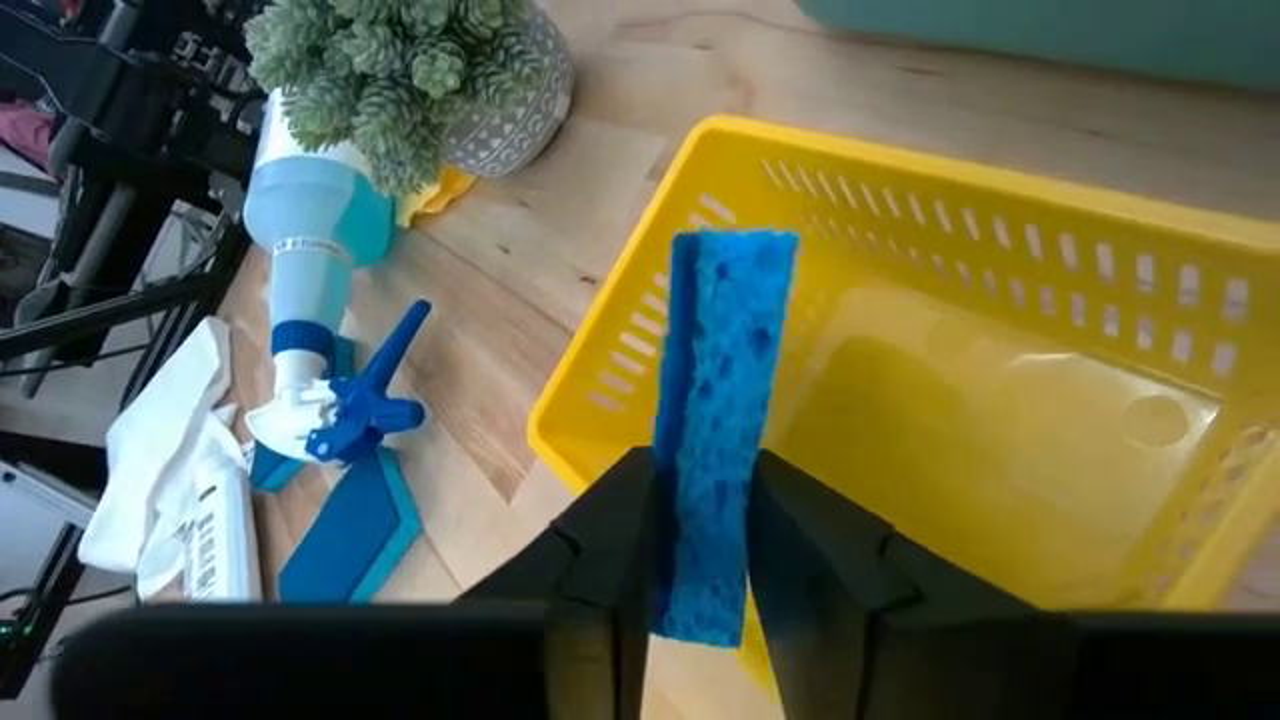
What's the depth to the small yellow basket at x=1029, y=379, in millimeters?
The range from the camera to the small yellow basket at x=1029, y=379 is 170 millimeters.
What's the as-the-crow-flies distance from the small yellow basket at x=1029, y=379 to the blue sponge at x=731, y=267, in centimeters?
Measured point to point, the small yellow basket at x=1029, y=379 and the blue sponge at x=731, y=267 are 12.1 centimeters apart.
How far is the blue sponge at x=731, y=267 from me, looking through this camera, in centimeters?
Along the camera's viewing axis, the blue sponge at x=731, y=267 is 9.2 centimeters out.
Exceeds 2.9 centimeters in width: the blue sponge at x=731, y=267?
nope
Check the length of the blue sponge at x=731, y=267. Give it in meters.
Lengthwise, the blue sponge at x=731, y=267 comes in at around 0.059 meters.
